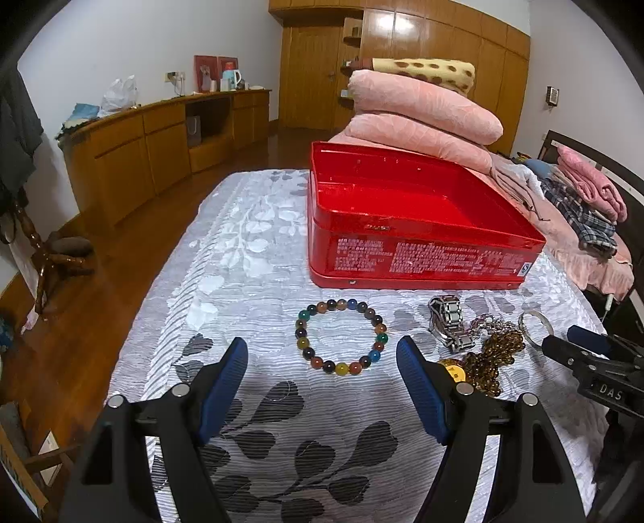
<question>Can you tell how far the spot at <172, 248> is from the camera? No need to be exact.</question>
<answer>Roughly 99 cm</answer>
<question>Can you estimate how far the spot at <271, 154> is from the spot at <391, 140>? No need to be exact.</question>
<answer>Roughly 155 cm</answer>
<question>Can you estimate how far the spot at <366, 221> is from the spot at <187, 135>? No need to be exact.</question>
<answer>Roughly 185 cm</answer>
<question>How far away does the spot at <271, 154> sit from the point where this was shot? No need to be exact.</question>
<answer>Roughly 206 cm</answer>
